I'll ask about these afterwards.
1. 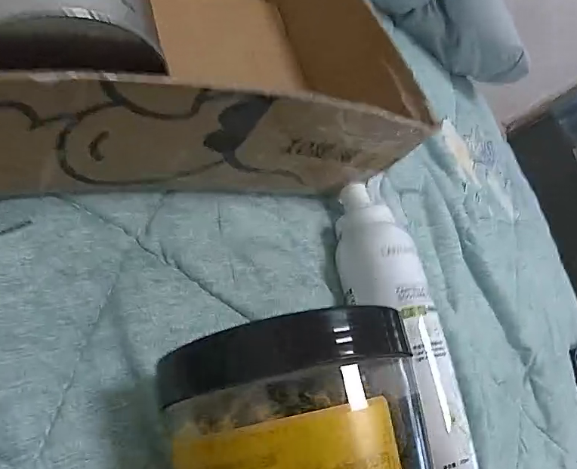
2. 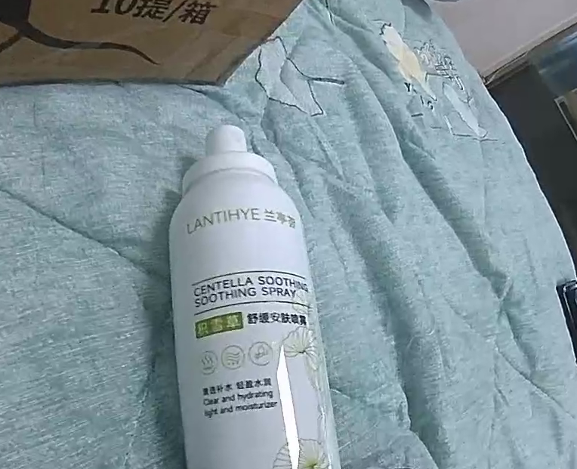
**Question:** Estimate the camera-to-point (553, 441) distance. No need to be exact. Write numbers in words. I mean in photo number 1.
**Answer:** thirty-five centimetres

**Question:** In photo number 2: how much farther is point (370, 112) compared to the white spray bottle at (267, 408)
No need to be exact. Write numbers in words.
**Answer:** seventeen centimetres

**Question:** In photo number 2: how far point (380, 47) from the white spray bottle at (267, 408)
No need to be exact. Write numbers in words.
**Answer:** thirty-two centimetres

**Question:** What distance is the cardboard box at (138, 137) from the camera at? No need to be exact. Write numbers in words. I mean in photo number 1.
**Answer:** seventeen centimetres

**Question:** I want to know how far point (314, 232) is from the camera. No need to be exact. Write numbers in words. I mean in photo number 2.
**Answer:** twenty-one centimetres

